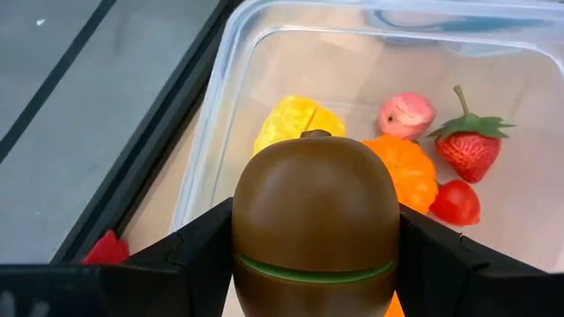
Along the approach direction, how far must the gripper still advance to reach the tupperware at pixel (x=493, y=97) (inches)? Close to 4 inches.
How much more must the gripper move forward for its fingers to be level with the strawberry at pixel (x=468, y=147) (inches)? The strawberry at pixel (x=468, y=147) is 2 inches ahead.
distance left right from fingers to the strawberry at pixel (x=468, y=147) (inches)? It's 3 inches to the right.
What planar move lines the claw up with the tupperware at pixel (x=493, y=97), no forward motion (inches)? You'd go 5 inches to the right and 1 inch up.
